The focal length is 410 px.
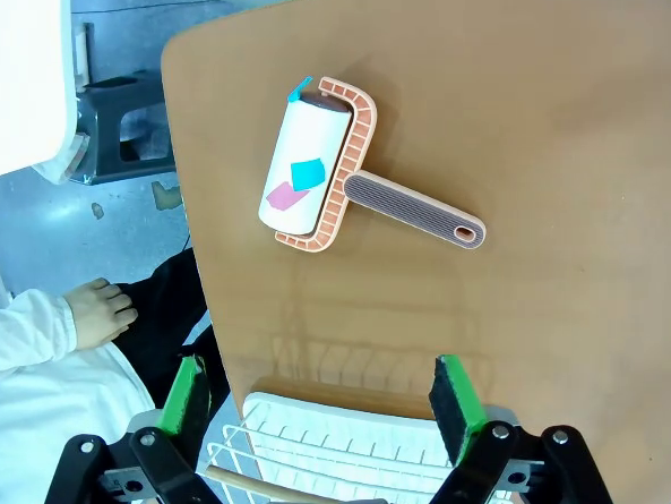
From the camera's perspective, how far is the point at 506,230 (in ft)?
0.99

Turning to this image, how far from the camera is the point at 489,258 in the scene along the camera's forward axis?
31.6 centimetres

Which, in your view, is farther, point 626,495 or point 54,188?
point 54,188

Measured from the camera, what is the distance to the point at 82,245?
174.3 centimetres

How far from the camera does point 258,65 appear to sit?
12.63 inches

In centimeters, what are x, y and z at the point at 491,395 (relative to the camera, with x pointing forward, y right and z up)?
(36.3, 15.2, -14.0)

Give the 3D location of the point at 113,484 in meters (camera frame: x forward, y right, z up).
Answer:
(0.080, -0.055, -0.058)

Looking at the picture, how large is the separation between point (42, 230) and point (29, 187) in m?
0.25

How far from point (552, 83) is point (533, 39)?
0.115ft

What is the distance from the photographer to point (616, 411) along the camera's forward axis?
0.32 m

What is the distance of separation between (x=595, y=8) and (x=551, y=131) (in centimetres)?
10.4

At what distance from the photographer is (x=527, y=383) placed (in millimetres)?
345

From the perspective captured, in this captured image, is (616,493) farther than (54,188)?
No

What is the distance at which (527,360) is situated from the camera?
1.103ft

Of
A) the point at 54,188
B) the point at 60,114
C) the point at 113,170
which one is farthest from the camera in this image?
the point at 54,188

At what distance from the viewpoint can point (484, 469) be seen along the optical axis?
0.256 feet

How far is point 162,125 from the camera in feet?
3.98

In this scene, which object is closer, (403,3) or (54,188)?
(403,3)

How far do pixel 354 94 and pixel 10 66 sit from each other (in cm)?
37.7

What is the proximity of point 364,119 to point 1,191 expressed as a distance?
2.72 meters

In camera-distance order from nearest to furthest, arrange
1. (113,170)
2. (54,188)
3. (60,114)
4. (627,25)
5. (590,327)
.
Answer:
(627,25) → (590,327) → (60,114) → (113,170) → (54,188)

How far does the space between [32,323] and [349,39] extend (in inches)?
23.81

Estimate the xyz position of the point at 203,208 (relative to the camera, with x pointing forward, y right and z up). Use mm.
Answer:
(396, -133, 43)
